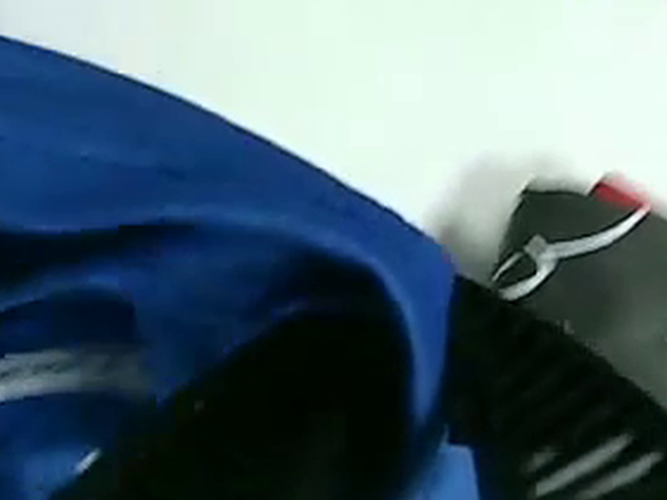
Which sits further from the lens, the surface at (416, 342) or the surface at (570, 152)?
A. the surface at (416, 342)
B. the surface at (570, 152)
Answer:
B
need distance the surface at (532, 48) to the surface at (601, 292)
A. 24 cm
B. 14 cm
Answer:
B
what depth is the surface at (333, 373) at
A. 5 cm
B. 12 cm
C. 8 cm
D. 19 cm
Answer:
B
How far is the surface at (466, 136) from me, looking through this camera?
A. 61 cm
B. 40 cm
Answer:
B
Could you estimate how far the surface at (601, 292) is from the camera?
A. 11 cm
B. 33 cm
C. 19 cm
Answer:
B
